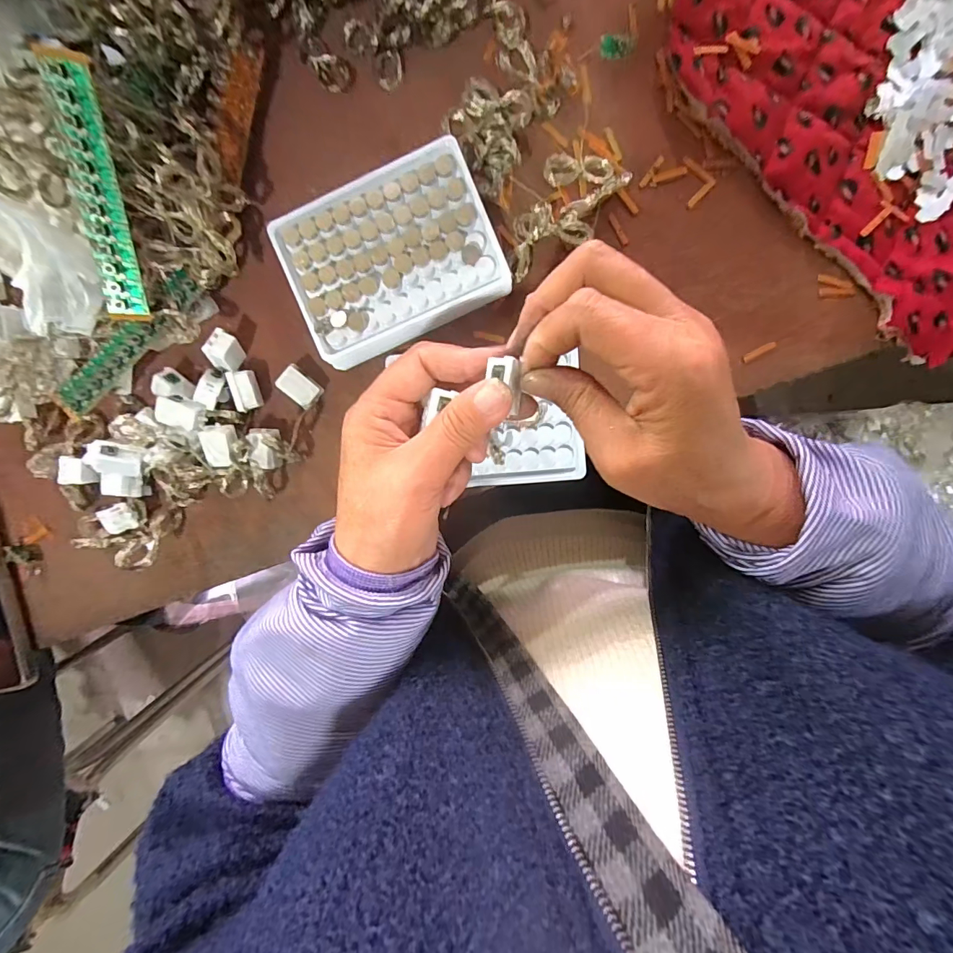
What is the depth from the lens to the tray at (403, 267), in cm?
28.5
